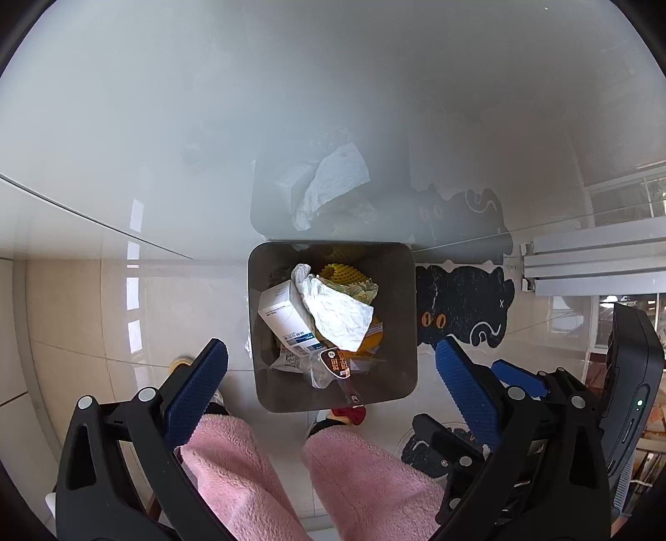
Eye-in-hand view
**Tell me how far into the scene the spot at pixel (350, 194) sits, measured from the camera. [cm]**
14.1

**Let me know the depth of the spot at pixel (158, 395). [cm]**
6.1

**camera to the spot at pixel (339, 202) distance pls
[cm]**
15.4

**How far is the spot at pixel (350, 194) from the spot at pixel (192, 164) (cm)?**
8.6

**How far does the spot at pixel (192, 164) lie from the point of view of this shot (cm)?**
9.0

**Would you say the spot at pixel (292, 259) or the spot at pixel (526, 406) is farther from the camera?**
spot at pixel (292, 259)

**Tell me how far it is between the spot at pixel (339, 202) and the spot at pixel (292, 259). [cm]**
20.3

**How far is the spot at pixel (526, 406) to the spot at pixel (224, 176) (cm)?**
15.0

